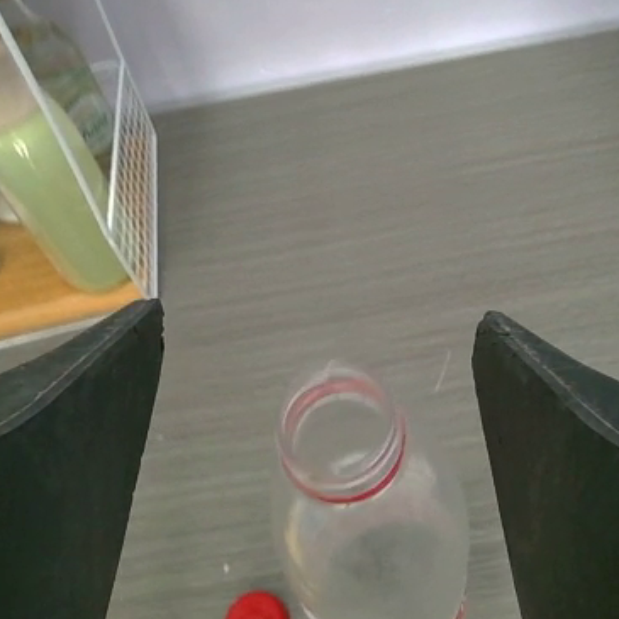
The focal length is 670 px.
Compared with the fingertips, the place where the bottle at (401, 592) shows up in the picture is lower.
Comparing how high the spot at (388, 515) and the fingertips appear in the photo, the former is lower.
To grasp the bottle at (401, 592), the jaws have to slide right.
